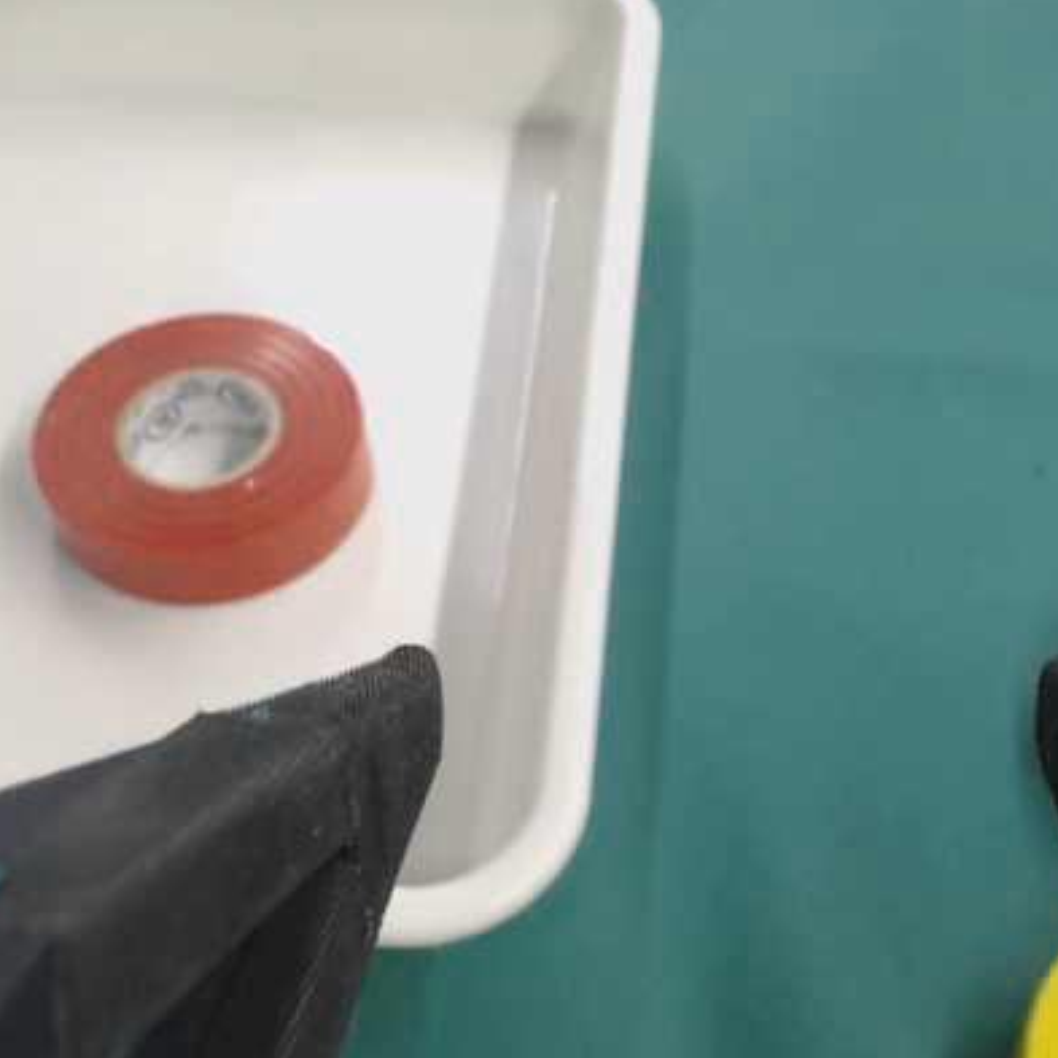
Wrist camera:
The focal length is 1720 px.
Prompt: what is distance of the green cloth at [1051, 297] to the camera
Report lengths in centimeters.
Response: 46.0 cm from the camera.

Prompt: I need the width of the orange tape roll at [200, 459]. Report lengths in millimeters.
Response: roughly 71 mm

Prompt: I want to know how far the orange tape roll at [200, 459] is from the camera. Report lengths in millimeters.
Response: Somewhere near 412 mm.

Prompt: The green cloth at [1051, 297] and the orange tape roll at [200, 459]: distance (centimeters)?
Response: Around 22.4 cm.

